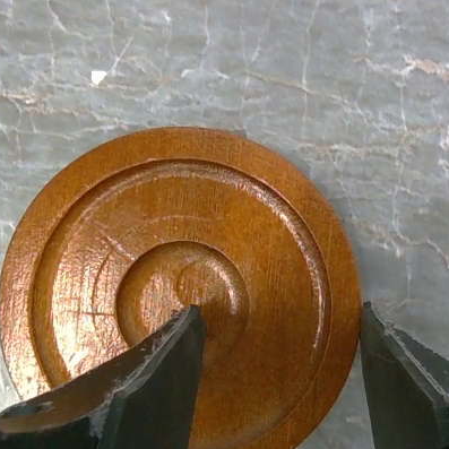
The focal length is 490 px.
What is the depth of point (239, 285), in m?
0.151
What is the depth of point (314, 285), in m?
0.151
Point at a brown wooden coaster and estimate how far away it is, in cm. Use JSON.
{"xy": [180, 221], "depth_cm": 15.1}
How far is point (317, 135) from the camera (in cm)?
16.0
